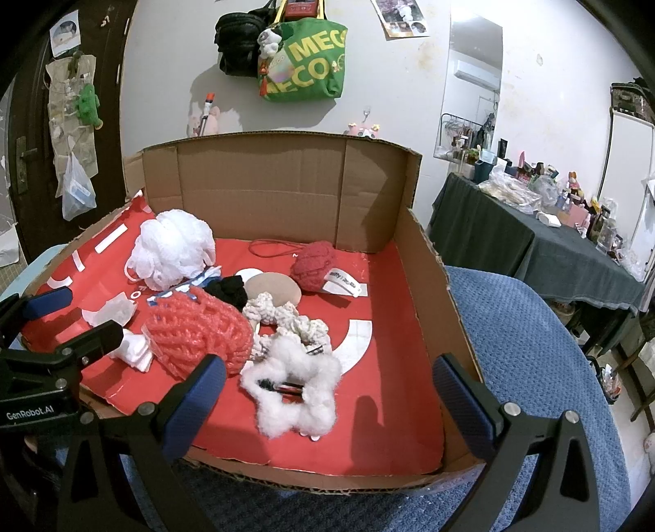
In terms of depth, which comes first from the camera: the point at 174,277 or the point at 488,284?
The point at 174,277.
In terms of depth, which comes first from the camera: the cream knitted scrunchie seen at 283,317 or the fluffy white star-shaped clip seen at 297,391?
The fluffy white star-shaped clip.
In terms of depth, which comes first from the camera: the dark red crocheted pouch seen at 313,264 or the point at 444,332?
The point at 444,332.
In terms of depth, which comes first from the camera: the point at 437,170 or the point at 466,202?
The point at 466,202.
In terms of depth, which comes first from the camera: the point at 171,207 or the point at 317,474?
The point at 317,474.
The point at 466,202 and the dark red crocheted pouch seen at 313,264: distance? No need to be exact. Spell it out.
Eighty-seven centimetres.
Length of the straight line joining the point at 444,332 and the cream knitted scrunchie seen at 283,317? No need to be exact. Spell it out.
Eleven centimetres.
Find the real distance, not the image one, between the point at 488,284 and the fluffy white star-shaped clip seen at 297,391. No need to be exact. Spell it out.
Twenty-eight centimetres.
